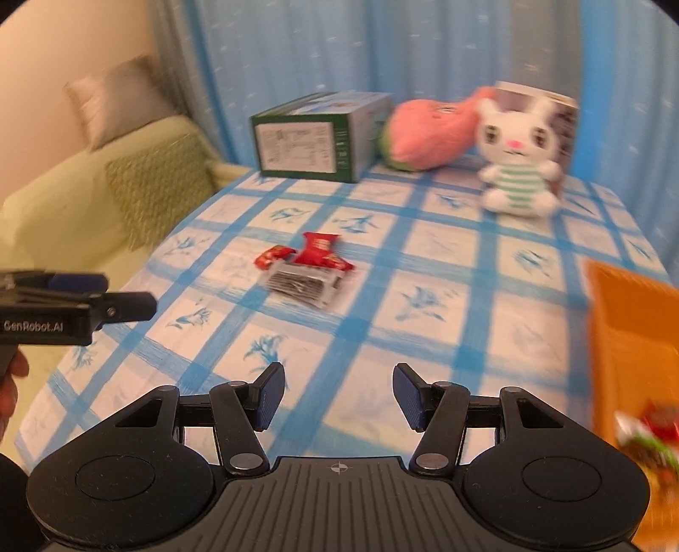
**What's the depth of the spot at (245, 228) in this frame?**
46.1 cm

**At what distance from the camera does the spot at (401, 451) appear?**
22.0 cm

**Where along the depth axis is the spot at (594, 243), counting from the camera?**
36.4 cm

**what is distance of the spot at (325, 385) to the camera**
27.0 cm

